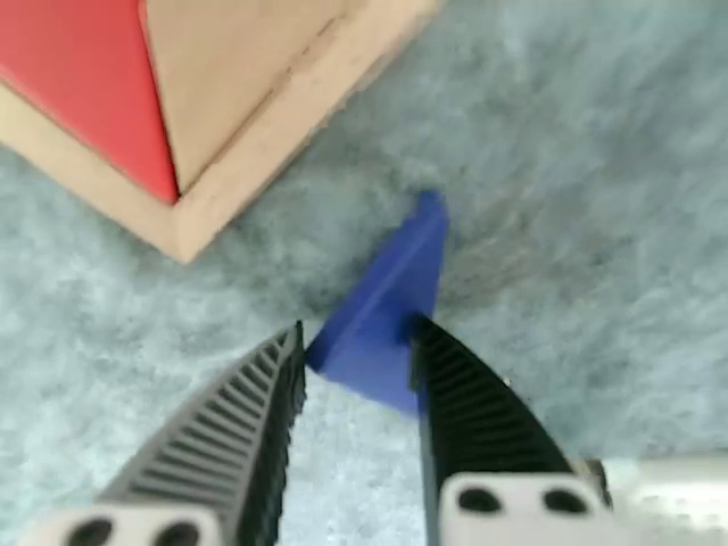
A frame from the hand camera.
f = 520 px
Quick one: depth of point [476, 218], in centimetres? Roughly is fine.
12 centimetres
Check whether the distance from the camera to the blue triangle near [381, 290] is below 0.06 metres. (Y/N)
N
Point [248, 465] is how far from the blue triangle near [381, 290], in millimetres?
47 millimetres
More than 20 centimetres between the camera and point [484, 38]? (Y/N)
N
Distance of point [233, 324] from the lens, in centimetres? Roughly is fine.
13 centimetres
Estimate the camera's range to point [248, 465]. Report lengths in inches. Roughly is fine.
3 inches
